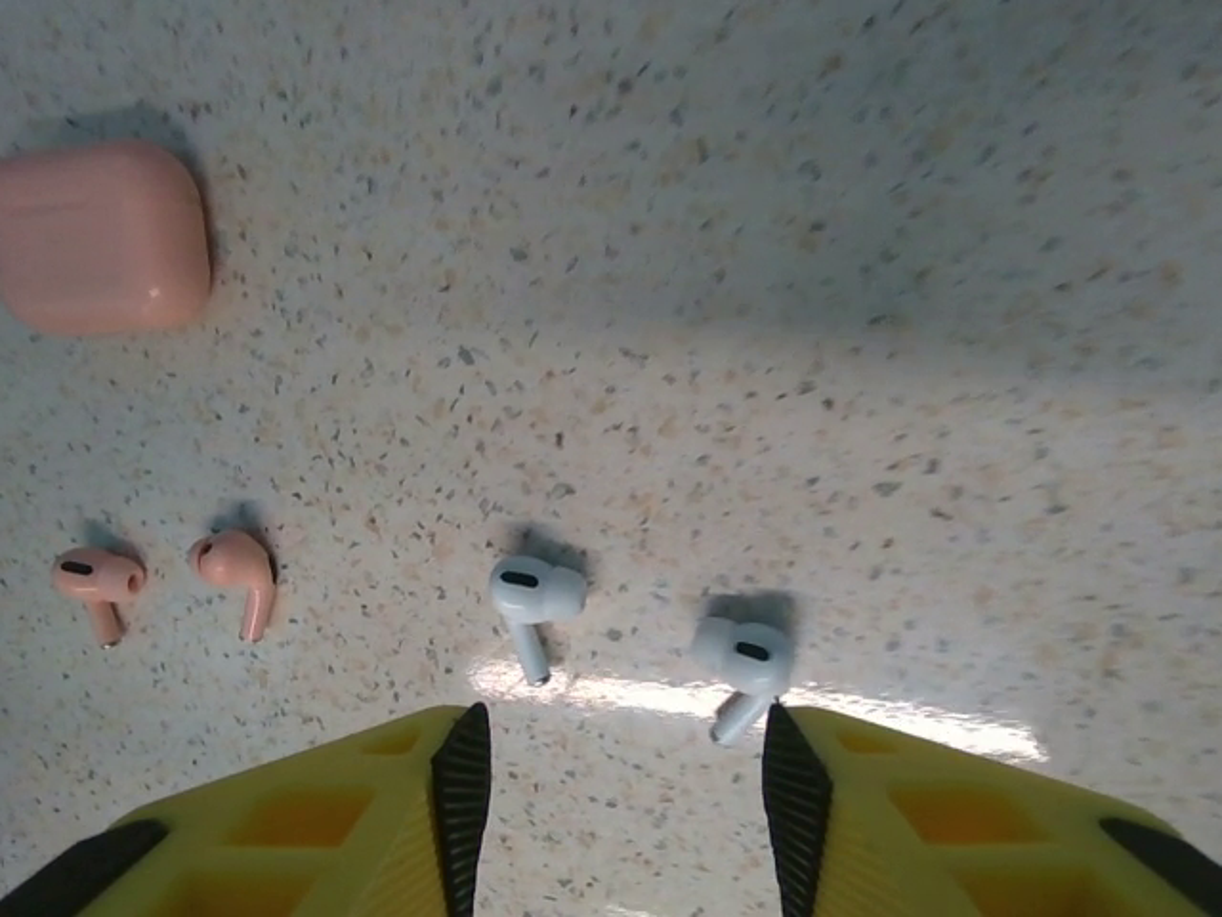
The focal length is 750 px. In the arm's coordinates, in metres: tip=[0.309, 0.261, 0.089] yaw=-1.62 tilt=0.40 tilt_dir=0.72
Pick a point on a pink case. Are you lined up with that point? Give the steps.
Pink case: at (100, 237)
Where the gripper would land: (721, 560)
Offset right in the image ≈ -0.142 m
Offset up in the image ≈ 0.074 m
Image right, in the arm's axes = (cos(yaw), sin(yaw)) = (cos(-1.62), sin(-1.62)) = (-0.049, -0.999)
Image up, in the arm's axes = (-sin(yaw), cos(yaw)) = (0.999, -0.049)
Move = offset right × image right + offset up × image up = -0.142 × (-0.049, -0.999) + 0.074 × (0.999, -0.049) = (0.081, 0.138) m
New position = tip + move = (0.309, 0.261) + (0.081, 0.138) = (0.390, 0.399) m
Length of the move = √(0.081² + 0.138²) = 0.160 m
Lined up (within 0.02 m)? 0.160 ≥ 0.02, so no
